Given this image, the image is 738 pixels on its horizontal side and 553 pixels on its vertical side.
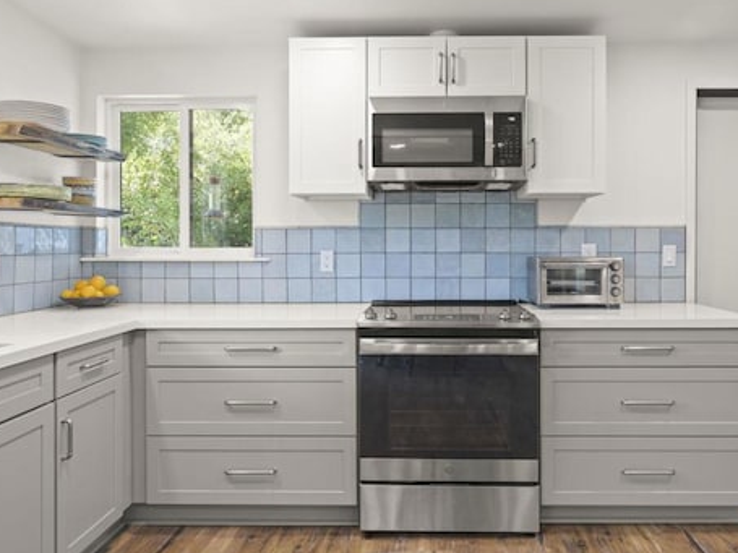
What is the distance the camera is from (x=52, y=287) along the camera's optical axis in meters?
2.97

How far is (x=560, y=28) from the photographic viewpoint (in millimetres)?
2691

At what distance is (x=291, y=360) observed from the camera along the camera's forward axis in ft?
8.08

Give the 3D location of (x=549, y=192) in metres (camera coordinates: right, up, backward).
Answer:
(0.84, 0.39, -2.64)

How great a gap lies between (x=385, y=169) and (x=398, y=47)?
1.86 ft

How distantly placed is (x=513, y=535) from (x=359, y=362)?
3.07 ft

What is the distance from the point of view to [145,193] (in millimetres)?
3276

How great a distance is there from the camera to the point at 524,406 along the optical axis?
2.35 metres

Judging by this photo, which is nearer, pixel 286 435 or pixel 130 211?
pixel 286 435

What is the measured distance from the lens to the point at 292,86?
107 inches

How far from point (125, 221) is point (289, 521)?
1.81m

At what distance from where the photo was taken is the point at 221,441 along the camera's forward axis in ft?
8.23

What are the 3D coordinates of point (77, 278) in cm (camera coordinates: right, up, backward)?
(-150, 0, -317)

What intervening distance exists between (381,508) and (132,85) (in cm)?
247

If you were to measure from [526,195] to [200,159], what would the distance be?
1.76 m

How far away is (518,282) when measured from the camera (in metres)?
3.00

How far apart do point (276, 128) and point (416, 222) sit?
0.89 metres

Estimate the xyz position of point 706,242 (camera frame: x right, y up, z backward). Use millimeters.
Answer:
(1818, 182, -3008)

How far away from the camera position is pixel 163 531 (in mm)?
2554

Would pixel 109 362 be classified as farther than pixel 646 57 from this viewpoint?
No

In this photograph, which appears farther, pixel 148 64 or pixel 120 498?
pixel 148 64
